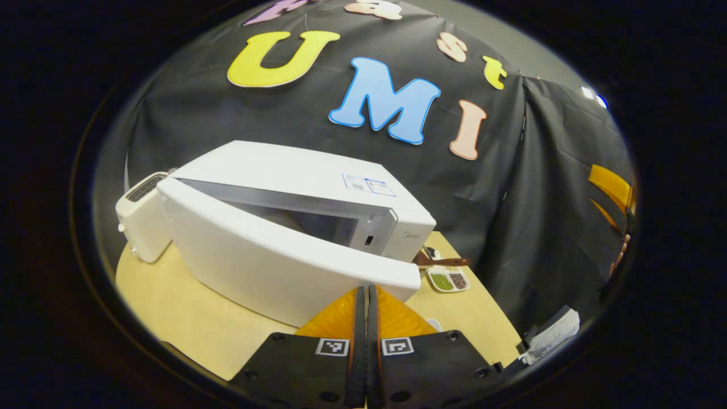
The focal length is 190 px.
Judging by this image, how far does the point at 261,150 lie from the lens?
0.34 meters

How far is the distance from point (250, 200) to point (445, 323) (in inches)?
21.52

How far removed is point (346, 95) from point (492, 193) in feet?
2.71

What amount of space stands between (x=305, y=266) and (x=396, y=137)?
1.884 feet

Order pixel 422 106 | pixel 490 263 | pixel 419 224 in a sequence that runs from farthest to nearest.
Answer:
1. pixel 490 263
2. pixel 422 106
3. pixel 419 224

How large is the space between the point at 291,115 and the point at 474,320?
0.91 meters

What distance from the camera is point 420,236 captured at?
29.2 centimetres

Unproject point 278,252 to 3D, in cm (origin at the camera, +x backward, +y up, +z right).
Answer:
(-12.6, -3.8, -6.7)

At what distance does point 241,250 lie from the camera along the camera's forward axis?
0.421 feet

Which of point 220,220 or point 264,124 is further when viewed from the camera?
point 264,124

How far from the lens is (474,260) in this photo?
87.1 cm

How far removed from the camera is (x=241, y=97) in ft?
1.15

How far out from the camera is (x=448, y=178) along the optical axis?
70.2 centimetres

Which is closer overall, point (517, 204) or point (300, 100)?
point (300, 100)

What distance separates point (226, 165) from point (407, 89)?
596 mm

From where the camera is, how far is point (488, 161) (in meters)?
0.70

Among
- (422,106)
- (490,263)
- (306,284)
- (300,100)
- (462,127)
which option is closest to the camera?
(306,284)

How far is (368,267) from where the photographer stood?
0.14 meters

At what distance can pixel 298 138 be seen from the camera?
1.622 feet

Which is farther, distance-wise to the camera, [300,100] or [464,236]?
[464,236]

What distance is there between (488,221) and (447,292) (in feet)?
1.88

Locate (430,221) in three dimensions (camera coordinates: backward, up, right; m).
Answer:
(-0.281, -0.023, 0.108)

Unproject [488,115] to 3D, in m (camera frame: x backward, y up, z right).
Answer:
(-0.592, 0.495, 0.582)
